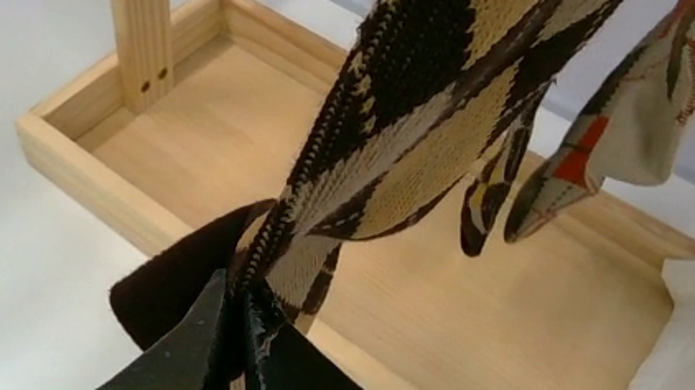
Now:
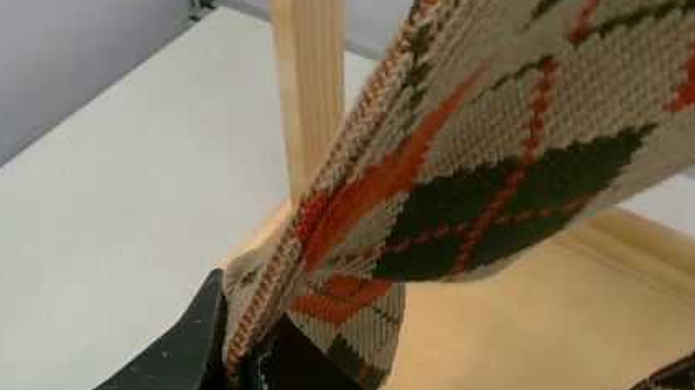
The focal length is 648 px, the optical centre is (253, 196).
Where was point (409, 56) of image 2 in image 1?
moved
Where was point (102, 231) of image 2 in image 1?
out of view
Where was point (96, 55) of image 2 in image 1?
out of view
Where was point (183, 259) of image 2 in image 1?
[17, 104]
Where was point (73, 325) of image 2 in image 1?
out of view
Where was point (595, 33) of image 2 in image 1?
moved
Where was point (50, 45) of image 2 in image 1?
out of view
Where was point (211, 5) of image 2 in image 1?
out of view
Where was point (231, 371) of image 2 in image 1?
on the gripper
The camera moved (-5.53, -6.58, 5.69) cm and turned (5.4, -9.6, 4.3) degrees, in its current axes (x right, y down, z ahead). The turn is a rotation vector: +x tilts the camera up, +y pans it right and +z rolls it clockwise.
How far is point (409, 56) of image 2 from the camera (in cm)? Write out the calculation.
Same point in image 1: it moved, so can't triangulate
Estimated depth ≈ 8.7 cm
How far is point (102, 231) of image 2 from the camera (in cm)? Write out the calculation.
Same point in image 1: out of view, so can't triangulate
Estimated depth ≈ 56.7 cm
